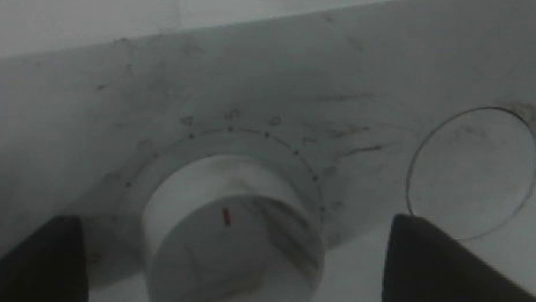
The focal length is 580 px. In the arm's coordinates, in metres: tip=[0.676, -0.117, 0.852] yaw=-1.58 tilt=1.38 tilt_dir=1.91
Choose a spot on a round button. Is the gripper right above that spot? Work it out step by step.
Round button: pixel (472, 171)
Going straight down, the gripper lands at: (231, 259)
Error right in the picture ~ -0.012 m, after correcting for the viewing angle (in raw pixels, the point is right of the landing spot)
Error up in the picture ~ 0.001 m
Picture right, in the arm's axes = (cos(yaw), sin(yaw)) = (cos(-1.58), sin(-1.58)) = (-0.009, -1.000)
Picture up, in the arm's axes = (-sin(yaw), cos(yaw)) = (1.000, -0.009)
Move = error right * picture right + error up * picture up = -0.012 * (-0.009, -1.000) + 0.001 * (1.000, -0.009) = (0.001, 0.012) m
Target = tip + move = (0.676, -0.117) + (0.001, 0.012) = (0.677, -0.105) m
Distance to move = sqrt(0.001**2 + 0.012**2) = 0.012 m
Lined up (within 0.02 m)? 0.012 < 0.02, so yes
